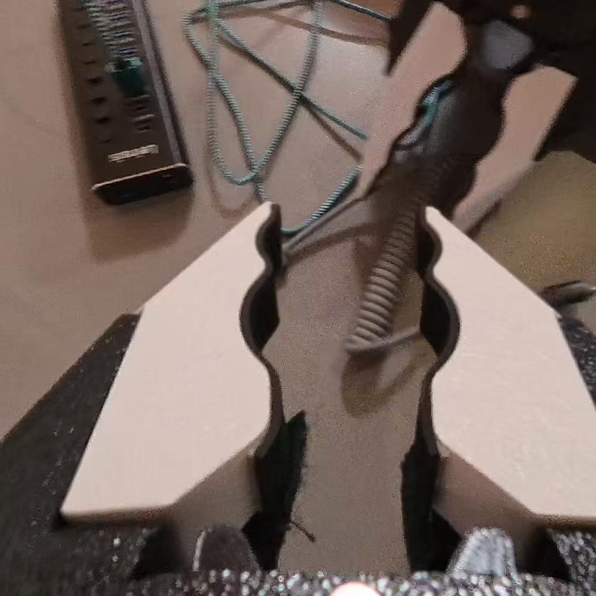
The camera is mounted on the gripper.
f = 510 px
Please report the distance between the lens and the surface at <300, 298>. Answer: 27.6 cm
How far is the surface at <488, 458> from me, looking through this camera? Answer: 6.8 cm
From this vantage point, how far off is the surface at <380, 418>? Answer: 25.7 cm
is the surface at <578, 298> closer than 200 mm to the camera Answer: no
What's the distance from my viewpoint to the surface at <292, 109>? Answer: 30.8 cm
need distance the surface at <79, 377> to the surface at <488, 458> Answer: 6.3 cm
